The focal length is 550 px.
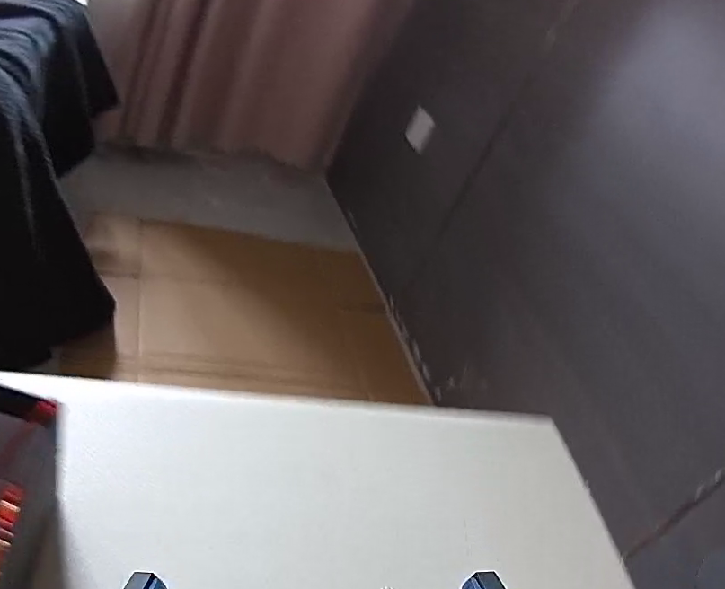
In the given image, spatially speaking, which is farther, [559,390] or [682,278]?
[559,390]

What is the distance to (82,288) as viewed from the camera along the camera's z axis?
74.5cm

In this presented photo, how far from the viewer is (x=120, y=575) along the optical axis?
17.4 cm

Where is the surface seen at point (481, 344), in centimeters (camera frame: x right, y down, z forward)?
(21.2, 8.4, 97.3)

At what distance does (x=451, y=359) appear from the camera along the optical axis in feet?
3.411

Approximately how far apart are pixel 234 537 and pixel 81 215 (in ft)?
3.643

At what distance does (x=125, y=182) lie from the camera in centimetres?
129.9

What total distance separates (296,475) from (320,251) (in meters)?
1.130

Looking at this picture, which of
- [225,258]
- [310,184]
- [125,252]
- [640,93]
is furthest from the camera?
[310,184]

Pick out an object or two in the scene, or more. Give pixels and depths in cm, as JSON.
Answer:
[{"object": "pale table", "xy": [325, 496], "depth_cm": 24.7}, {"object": "dark cabinet wall", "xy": [711, 172], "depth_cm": 61.8}]

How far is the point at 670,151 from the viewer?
0.683 m

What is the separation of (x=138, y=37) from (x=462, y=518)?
137.1cm

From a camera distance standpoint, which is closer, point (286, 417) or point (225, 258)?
point (286, 417)

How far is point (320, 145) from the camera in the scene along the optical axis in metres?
1.613

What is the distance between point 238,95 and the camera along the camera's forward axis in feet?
4.686

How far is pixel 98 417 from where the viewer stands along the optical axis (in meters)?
0.228

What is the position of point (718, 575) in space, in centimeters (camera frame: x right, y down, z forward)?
(10.8, 7.3, 12.2)

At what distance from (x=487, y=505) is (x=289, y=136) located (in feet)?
4.685
